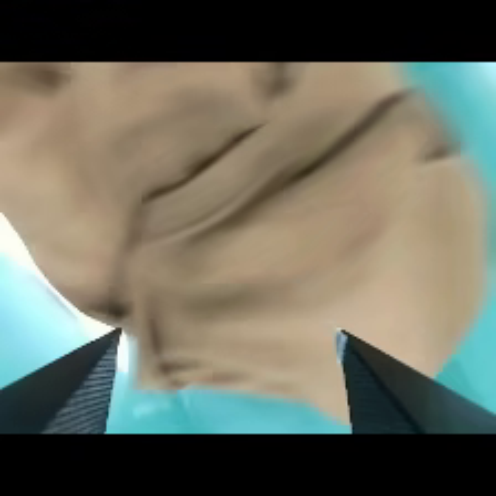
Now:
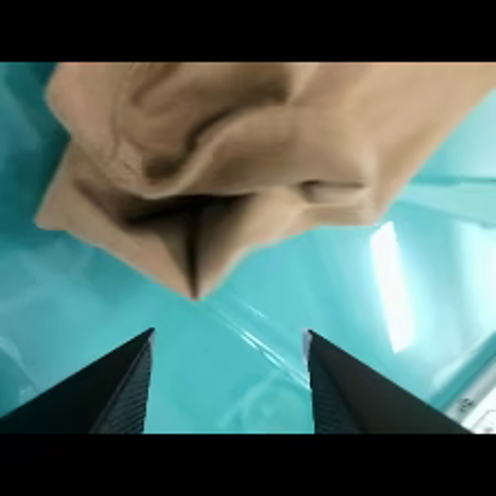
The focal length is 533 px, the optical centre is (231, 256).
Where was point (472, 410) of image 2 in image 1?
out of view
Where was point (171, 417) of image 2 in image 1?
out of view
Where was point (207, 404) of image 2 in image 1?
out of view
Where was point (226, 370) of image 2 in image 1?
out of view
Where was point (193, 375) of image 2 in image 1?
out of view
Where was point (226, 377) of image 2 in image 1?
out of view
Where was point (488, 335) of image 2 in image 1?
out of view
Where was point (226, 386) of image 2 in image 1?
out of view
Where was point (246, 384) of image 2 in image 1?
out of view
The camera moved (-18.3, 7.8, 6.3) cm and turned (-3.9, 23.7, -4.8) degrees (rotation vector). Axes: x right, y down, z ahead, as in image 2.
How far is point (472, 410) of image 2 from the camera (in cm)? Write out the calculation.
Match in image 1: out of view, so can't triangulate
Depth by eye ~ 42.0 cm
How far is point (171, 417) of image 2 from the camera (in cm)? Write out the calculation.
Match in image 1: out of view, so can't triangulate
Depth by eye ~ 26.6 cm
